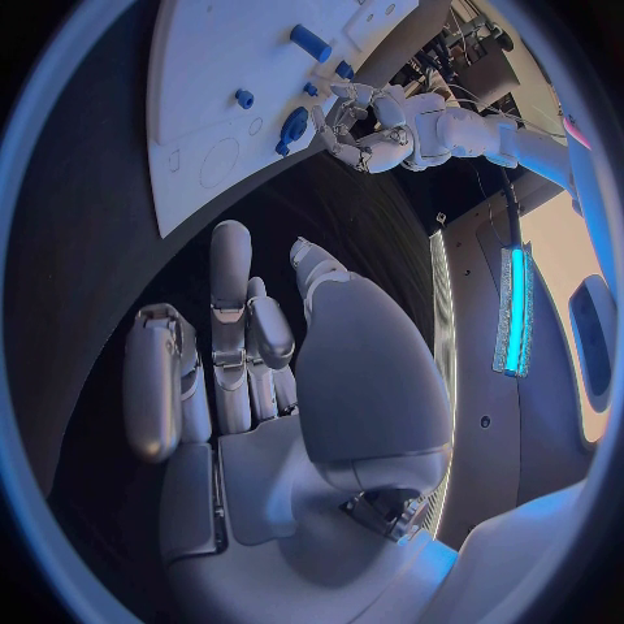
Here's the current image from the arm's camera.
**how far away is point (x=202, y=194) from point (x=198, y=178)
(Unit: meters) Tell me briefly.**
Around 0.029 metres.

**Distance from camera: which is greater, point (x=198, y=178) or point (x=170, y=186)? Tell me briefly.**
Probably point (x=198, y=178).

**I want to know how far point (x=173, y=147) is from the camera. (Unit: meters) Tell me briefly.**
The camera is 0.112 metres from point (x=173, y=147).

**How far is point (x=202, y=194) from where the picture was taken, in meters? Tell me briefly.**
0.203 metres, roughly.

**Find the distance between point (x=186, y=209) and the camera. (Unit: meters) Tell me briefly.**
Roughly 0.193 metres.

